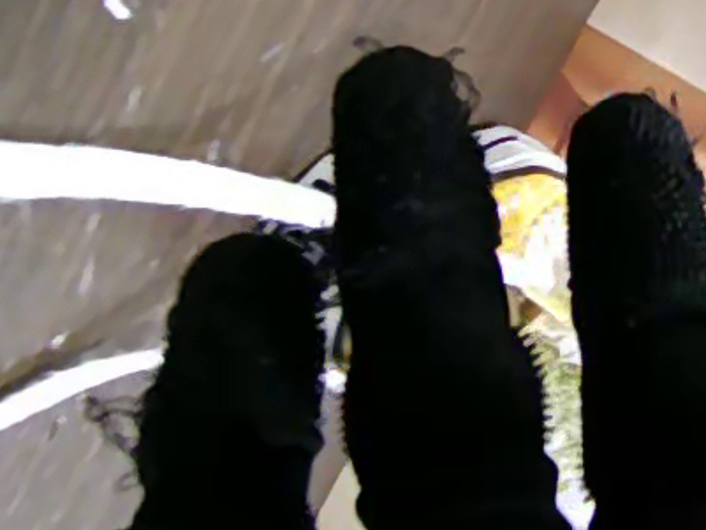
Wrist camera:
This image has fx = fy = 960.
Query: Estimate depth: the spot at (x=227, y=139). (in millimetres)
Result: The spot at (x=227, y=139) sits about 217mm away.
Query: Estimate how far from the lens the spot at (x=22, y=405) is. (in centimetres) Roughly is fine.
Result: 21cm.
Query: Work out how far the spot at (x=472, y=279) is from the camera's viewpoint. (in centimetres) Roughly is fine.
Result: It's about 9cm away.
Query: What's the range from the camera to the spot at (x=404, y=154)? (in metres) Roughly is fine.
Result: Estimated at 0.09m.
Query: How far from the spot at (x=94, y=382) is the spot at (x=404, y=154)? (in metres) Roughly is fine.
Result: Around 0.15m.
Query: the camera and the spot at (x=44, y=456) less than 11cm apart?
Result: no
